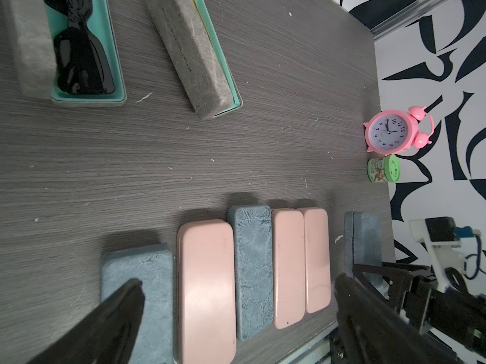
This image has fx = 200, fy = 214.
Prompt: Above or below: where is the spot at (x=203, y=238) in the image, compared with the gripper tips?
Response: Above.

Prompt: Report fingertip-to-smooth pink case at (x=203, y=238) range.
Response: 5.9 inches.

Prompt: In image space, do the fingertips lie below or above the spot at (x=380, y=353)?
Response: Above.

